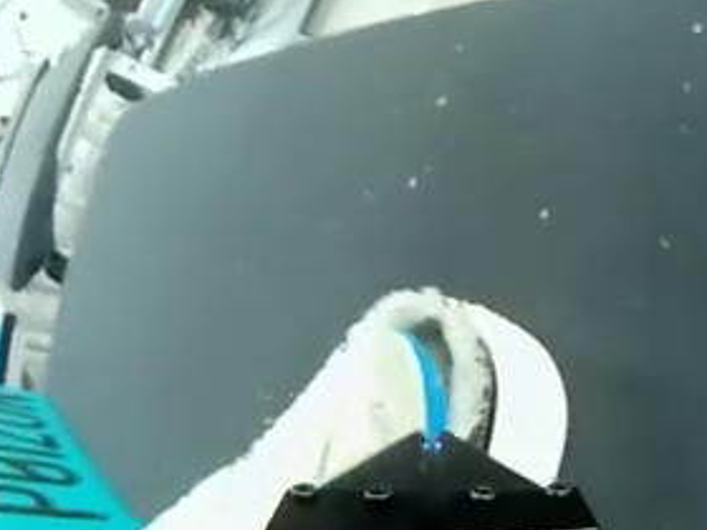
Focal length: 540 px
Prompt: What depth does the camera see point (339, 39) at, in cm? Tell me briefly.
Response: Roughly 33.2cm.

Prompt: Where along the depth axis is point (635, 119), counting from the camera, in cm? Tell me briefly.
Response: Its depth is about 17.9cm.

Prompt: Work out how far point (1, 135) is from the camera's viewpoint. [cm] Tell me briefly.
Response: 289.7cm from the camera.

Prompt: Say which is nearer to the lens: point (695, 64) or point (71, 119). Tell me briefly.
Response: Point (695, 64).

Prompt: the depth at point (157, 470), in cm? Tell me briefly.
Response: Close to 35.1cm.

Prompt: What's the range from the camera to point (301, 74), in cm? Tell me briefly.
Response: Roughly 34.9cm from the viewpoint.

